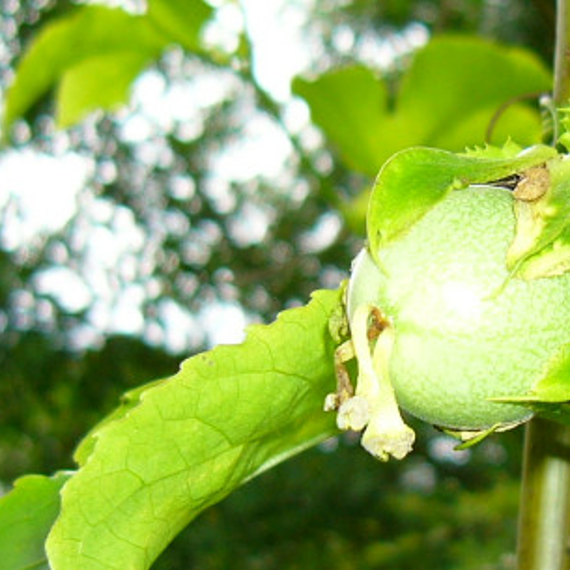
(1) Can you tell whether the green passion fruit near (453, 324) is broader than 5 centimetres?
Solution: no
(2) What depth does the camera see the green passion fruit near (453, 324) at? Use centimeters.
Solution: about 29.1 centimetres
